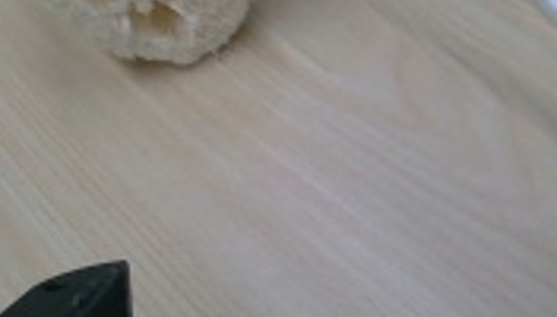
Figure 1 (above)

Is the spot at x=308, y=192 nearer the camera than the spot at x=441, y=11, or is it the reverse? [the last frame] the spot at x=308, y=192
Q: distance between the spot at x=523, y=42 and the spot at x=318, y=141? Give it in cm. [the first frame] 7 cm
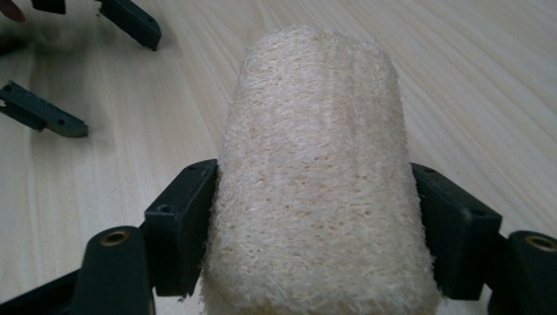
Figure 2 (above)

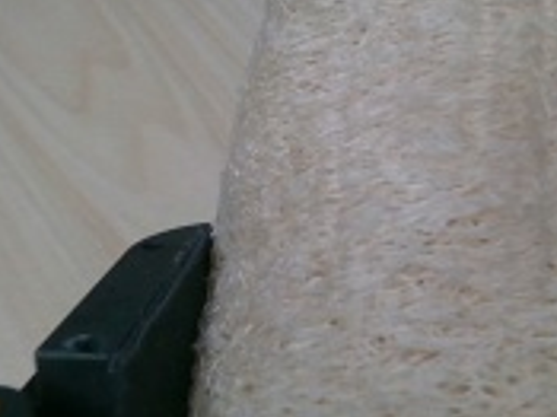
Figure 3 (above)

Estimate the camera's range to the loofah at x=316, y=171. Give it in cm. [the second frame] 6 cm
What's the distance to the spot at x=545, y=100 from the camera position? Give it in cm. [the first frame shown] 19 cm
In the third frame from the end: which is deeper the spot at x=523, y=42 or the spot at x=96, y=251 the spot at x=523, y=42
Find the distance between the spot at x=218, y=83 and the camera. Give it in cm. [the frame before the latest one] 19 cm
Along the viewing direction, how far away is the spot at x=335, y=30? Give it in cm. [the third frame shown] 7 cm
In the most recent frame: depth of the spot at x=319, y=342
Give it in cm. 6 cm
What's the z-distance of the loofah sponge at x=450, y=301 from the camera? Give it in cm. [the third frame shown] 6 cm
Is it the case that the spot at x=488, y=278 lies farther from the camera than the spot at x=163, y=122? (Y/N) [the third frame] N
